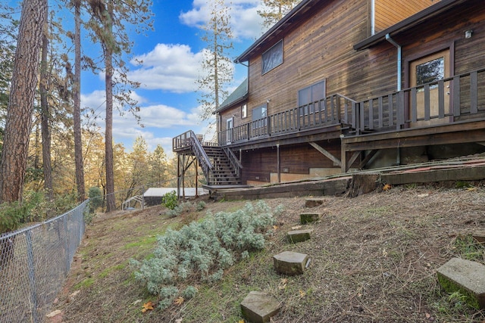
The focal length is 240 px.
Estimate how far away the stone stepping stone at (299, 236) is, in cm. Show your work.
Endpoints: (286, 236), (311, 235)
True size ≈ 28.6 cm
Size in the image = sqrt((311 - 286)^2 + (236 - 235)^2) = 25 px
Depth = focal length * true size / size in the image = 240 * 28.6 / 25 = 274.6 cm
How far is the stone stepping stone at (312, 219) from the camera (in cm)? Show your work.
Endpoints: (299, 215), (322, 214)
True size ≈ 30.5 cm
Size in the image = sqrt((322 - 299)^2 + (215 - 214)^2) = 23 px
Depth = focal length * true size / size in the image = 240 * 30.5 / 23 = 318.3 cm
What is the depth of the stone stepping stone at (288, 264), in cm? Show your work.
Endpoints: (272, 260), (308, 260)
True size ≈ 33.0 cm
Size in the image = 308 - 272 = 36 px
Depth = focal length * true size / size in the image = 240 * 33.0 / 36 = 220.0 cm
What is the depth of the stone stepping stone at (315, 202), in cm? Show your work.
Endpoints: (304, 202), (325, 201)
True size ≈ 33.3 cm
Size in the image = sqrt((325 - 304)^2 + (202 - 201)^2) = 21 px
Depth = focal length * true size / size in the image = 240 * 33.3 / 21 = 380.6 cm
